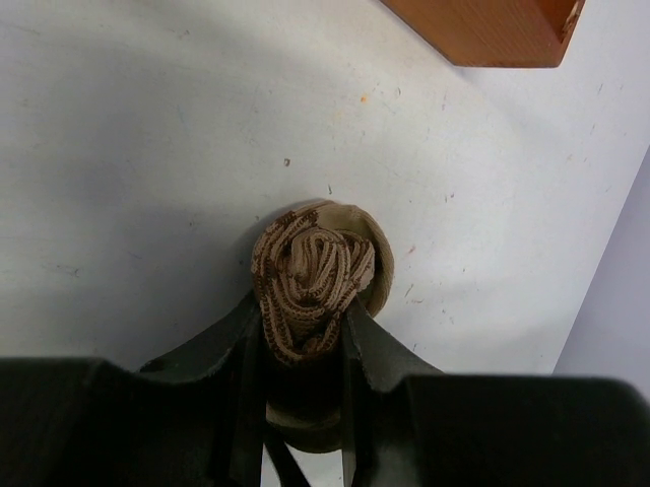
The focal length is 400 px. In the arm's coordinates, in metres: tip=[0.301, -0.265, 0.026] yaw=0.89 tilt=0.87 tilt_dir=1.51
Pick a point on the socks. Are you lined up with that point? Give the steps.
Socks: at (313, 278)
Where the gripper would land if lowered straight down: (278, 276)
Gap right in the image: about -0.008 m (measured parallel to the ground, though from here the point appears right of the landing spot)
Gap up in the image: about 0.015 m
Image right, in the arm's axes = (cos(yaw), sin(yaw)) = (cos(0.89), sin(0.89)) = (0.629, 0.777)
Image up, in the arm's axes = (-sin(yaw), cos(yaw)) = (-0.777, 0.629)
Move = gap right * image right + gap up * image up = -0.008 * (0.629, 0.777) + 0.015 * (-0.777, 0.629) = (-0.017, 0.003) m
Goal = tip + move = (0.301, -0.265) + (-0.017, 0.003) = (0.284, -0.262) m
Length of the move = sqrt((-0.017)^2 + 0.003^2) = 0.017 m
Lined up (within 0.02 m)? 0.017 < 0.02, so yes
